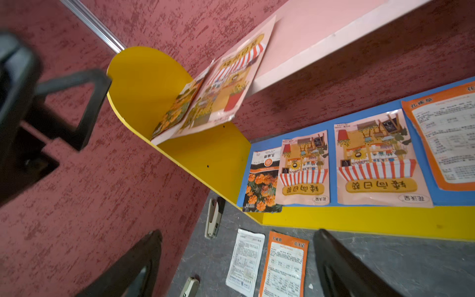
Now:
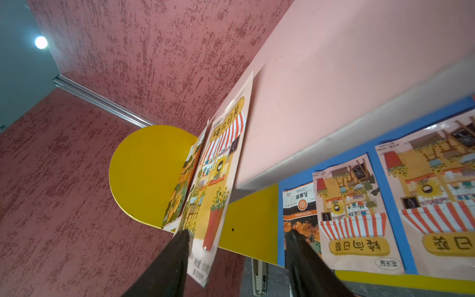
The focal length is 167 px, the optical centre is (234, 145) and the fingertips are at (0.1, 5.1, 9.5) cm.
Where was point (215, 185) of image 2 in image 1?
[231, 86]
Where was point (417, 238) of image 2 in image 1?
[343, 183]
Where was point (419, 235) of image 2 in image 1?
[344, 182]
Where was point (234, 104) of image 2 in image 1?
[250, 41]
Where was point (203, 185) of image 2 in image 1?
[214, 92]
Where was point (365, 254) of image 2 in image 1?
[307, 194]
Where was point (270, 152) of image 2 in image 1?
[287, 55]
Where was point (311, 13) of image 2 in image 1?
out of view
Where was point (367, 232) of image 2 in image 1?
[312, 180]
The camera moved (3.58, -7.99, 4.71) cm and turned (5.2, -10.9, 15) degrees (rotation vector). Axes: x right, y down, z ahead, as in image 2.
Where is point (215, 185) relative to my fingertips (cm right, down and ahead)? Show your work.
Match in image 1: (231, 86)
Lens distortion: small, but non-square pixels can throw off triangulation
Depth ≈ 14.6 cm
Right of the camera ≈ -1.6 cm
Down from the camera ≈ 3.3 cm
Offset = (right, down, depth) - fingertips = (-1.6, 3.3, 14.6) - (0.1, 5.1, 9.5) = (-1.7, -1.8, 5.1) cm
Would the fingertips close on that exact spot? no
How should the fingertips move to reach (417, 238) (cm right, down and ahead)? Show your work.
Match in image 1: (343, 183)
Lens distortion: small
Corrected for the turn = (343, 183) rotated by (-5.2, 10.9, -15) degrees = (408, 167)
Disparity in y = 167 - 238 = -71 px
Pixels from centre = 167 - 145 = 22 px
Depth = (focal length · move down - pixels from centre · move ahead) / disparity = (167 · (-7.99) - 22 · 4.71) / (-71) = (-1334.33 - 103.62) / (-71) = -1437.95 / (-71) = 20.3 cm
Right of the camera ≈ 22.4 cm
Down from the camera ≈ 10.6 cm
Offset = (right, down, depth) - fingertips = (22.4, 10.6, 20.3) - (0.1, 5.1, 9.5) = (22.3, 5.5, 10.8) cm
Would the fingertips close on that exact spot? no
